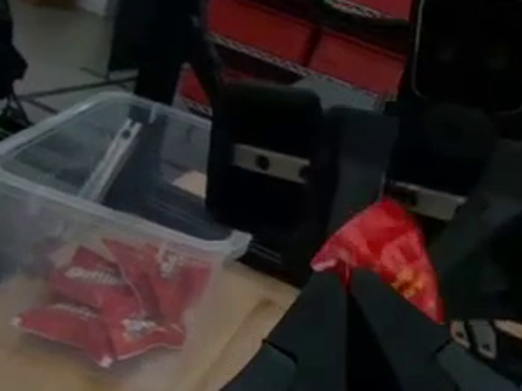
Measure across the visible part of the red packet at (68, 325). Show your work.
True span ≈ 6.6 cm
Edges: (32, 309), (113, 346)
Apparent span = √((113 - 32)² + (346 - 309)²) = 89 px
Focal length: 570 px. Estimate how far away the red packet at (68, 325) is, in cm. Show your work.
Distance from the camera = focal length × true span / apparent span = 570 × 6.6 / 89 = 42.3 cm
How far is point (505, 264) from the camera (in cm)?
18.1
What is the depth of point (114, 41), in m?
3.91
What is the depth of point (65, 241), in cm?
37.7
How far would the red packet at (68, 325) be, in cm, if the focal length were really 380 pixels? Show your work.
Distance from the camera = focal length × true span / apparent span = 380 × 6.6 / 89 = 28.2 cm
